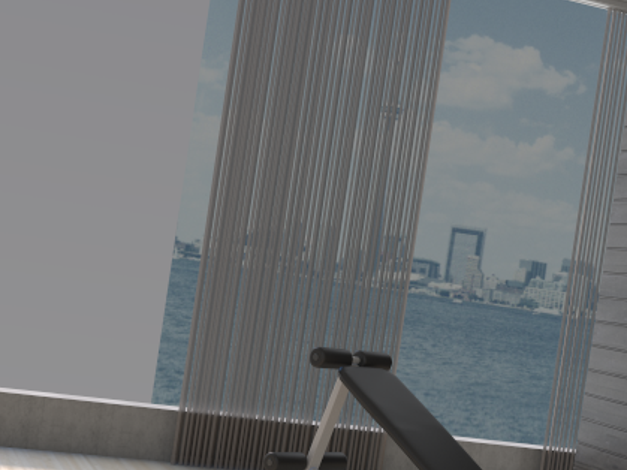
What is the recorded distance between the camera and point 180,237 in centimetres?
3804

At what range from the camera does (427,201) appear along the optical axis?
3651 cm

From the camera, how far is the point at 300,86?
22.3 feet

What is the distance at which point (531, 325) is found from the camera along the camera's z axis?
35615 millimetres

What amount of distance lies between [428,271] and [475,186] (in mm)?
2659

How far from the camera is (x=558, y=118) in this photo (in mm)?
35844

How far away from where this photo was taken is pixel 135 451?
6.62m

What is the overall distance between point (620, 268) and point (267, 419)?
195 cm

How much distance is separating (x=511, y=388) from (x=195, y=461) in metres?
29.8

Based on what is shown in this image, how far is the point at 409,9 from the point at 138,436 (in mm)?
2575

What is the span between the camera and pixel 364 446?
22.6 ft

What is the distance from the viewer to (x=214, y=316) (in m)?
6.67

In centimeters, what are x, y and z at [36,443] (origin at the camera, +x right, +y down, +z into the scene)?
(-133, 101, 648)

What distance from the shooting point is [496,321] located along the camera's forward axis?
3583 cm

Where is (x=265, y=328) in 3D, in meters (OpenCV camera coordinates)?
(-0.24, 0.47, 6.72)

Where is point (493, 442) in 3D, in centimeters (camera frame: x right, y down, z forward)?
(100, 115, 727)
